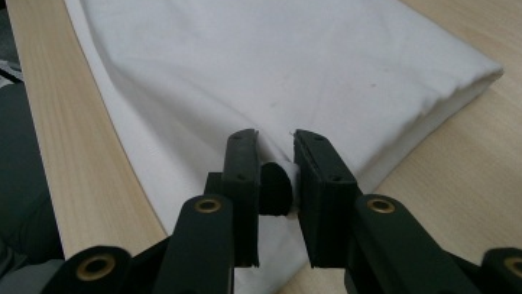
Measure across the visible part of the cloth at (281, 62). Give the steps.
Physical span ≈ 20.7 cm
Endpoints: (104, 98), (441, 30)
Apparent span = √((441 - 104)² + (98 - 30)²) = 344 px
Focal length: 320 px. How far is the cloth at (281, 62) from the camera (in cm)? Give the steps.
Distance from the camera = focal length × physical span / apparent span = 320 × 20.7 / 344 = 19.3 cm
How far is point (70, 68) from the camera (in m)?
0.205
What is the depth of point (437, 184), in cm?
14.2
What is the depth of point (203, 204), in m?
0.072
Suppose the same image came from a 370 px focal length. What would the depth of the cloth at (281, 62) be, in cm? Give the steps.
Distance from the camera = focal length × physical span / apparent span = 370 × 20.7 / 344 = 22.3 cm
